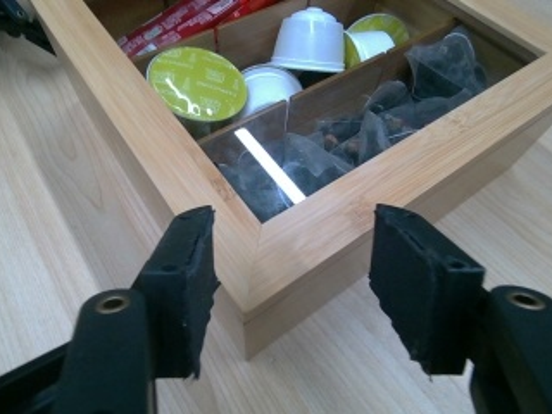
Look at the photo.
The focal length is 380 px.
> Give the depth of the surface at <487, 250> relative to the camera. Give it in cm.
23.4
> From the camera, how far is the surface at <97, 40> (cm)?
18.3
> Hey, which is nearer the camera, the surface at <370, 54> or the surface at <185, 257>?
surface at <185, 257>
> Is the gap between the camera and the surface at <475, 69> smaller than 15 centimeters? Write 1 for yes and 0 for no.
0
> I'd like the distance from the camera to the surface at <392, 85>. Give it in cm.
22.6
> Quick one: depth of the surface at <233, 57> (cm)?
23.4
